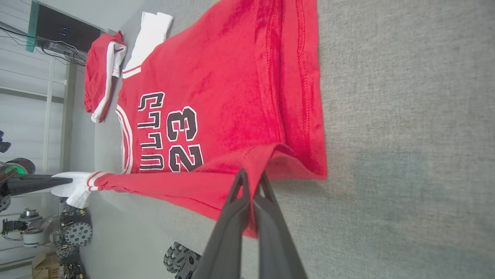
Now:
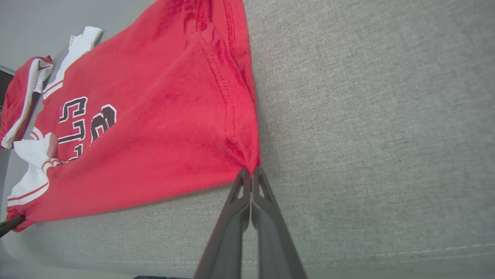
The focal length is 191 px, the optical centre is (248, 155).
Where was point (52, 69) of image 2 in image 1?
[126, 51]
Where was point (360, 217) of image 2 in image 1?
out of view
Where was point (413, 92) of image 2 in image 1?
out of view
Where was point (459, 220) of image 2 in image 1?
out of view
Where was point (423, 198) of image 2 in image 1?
out of view
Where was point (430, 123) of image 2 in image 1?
out of view
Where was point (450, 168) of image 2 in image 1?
out of view
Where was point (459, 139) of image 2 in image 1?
out of view
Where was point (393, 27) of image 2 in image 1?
out of view
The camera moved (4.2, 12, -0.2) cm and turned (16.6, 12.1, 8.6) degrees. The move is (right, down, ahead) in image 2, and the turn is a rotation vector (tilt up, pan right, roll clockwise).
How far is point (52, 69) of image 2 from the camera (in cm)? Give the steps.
Same point in image 1: (126, 51)
Lens distortion: too large to triangulate
Depth ≈ 38.2 cm
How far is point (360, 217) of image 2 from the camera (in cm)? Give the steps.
Same point in image 1: out of view, so can't triangulate
Depth ≈ 11.1 cm
